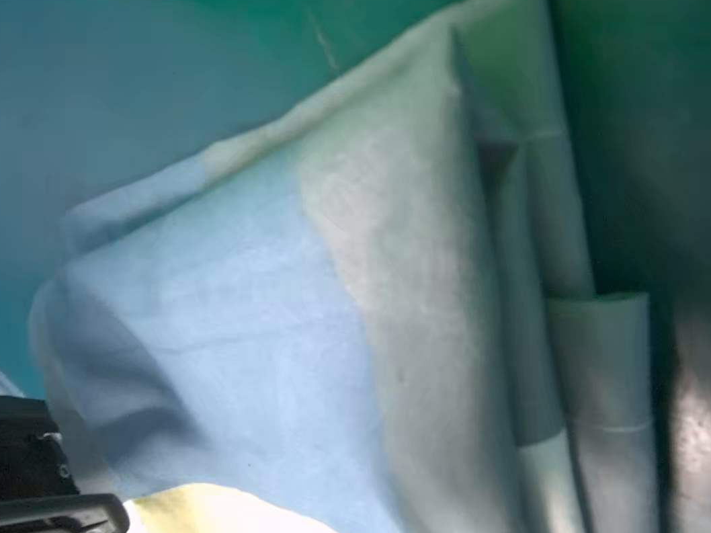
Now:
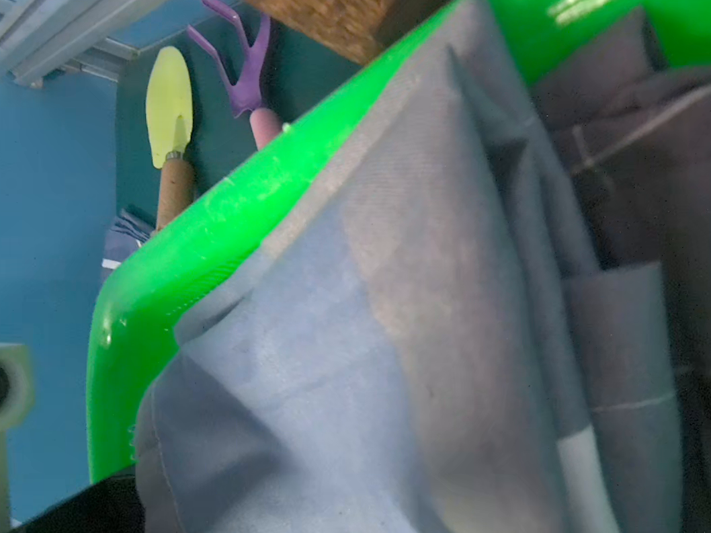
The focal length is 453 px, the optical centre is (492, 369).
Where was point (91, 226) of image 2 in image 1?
out of view
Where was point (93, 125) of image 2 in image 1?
out of view
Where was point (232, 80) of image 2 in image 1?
out of view
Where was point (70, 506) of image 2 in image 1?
moved
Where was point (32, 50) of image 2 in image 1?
out of view
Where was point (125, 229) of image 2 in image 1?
out of view
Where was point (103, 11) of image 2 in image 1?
out of view
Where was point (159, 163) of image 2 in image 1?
out of view
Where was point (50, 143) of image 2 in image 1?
out of view
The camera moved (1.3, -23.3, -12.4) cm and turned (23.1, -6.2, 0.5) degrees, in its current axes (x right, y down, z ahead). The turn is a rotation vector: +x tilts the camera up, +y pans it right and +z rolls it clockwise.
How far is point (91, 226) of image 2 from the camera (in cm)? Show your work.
In image 1: out of view, so can't triangulate
Depth by eye: about 50.6 cm
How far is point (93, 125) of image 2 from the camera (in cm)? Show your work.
In image 1: out of view, so can't triangulate
Depth by eye: about 49.4 cm
